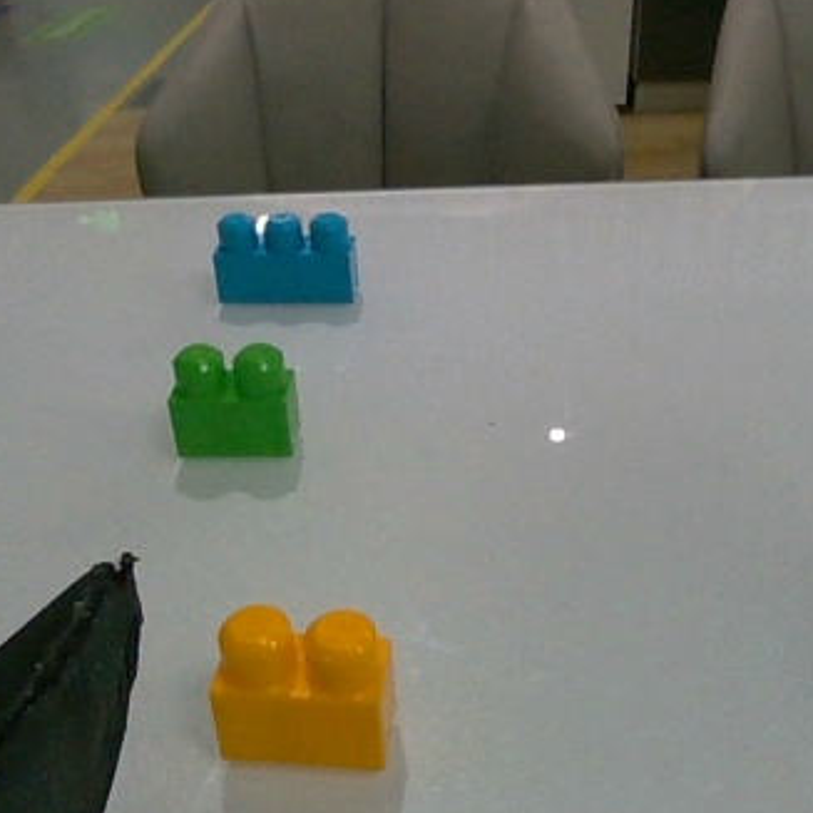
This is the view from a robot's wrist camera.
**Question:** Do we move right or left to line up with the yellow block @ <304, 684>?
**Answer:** Left, I think.

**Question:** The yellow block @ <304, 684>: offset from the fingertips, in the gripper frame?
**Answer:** Move the gripper 0.052 m left, 0.218 m down and 0.170 m forward.

